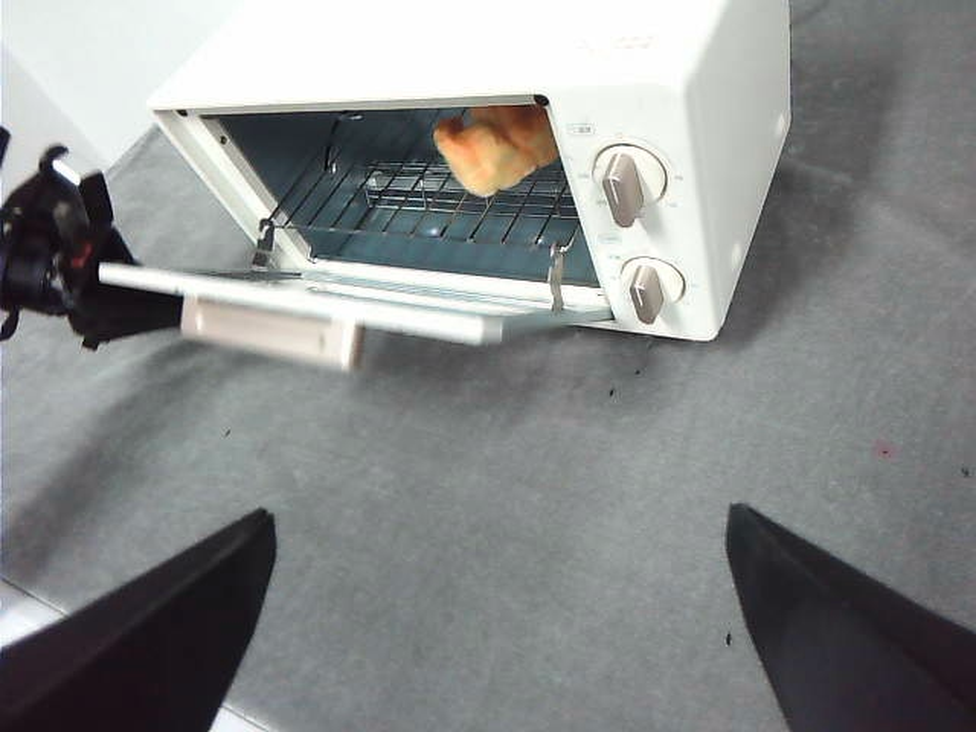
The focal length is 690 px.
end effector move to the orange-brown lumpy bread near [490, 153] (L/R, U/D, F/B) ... Left by 6mm, up by 42mm, forward by 312mm
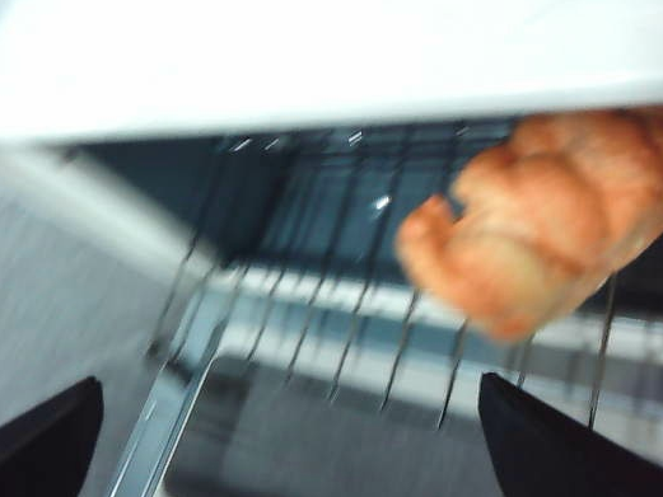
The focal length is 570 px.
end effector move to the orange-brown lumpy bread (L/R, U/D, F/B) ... Right by 77mm, up by 28mm, forward by 52mm
